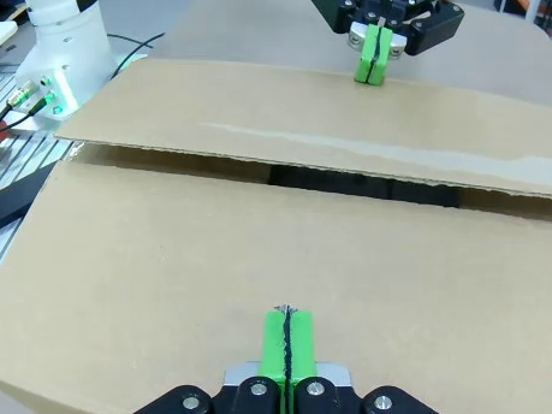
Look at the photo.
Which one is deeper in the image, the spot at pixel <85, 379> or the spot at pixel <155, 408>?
The spot at pixel <85, 379>.

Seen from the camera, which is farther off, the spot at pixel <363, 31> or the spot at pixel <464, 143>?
The spot at pixel <363, 31>.

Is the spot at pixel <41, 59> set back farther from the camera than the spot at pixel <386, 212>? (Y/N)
Y.

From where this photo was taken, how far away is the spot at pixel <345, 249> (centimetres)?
18.4 centimetres.

